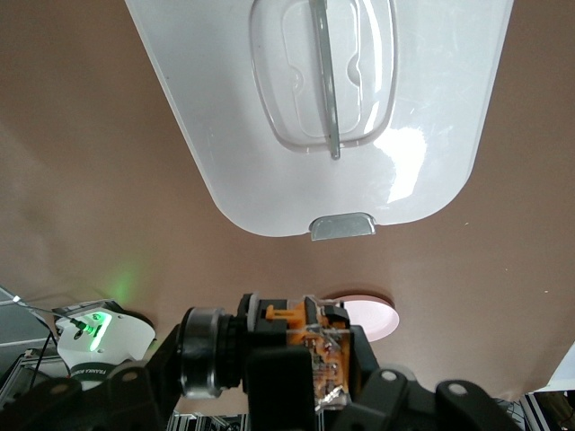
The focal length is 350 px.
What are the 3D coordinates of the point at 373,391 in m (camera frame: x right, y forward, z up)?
(0.025, 0.105, -0.052)

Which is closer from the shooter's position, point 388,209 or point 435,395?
point 435,395

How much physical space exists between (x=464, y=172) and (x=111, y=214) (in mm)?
504

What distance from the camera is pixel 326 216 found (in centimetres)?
33.6

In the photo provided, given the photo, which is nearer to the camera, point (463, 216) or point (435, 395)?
point (435, 395)

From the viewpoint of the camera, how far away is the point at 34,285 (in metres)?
0.700

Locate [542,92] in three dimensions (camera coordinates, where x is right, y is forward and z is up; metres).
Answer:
(0.295, 0.405, 0.148)

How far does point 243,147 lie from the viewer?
0.928 feet

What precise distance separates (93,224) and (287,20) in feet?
1.627

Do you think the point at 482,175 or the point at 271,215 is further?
the point at 482,175

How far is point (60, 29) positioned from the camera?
364 mm

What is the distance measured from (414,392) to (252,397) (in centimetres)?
5.4

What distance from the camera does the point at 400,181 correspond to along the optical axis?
12.03 inches

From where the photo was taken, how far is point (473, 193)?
0.514 m

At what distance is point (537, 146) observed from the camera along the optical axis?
45.5 cm

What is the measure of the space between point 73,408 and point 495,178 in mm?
542

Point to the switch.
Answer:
(314, 346)

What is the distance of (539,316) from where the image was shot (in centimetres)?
75.1
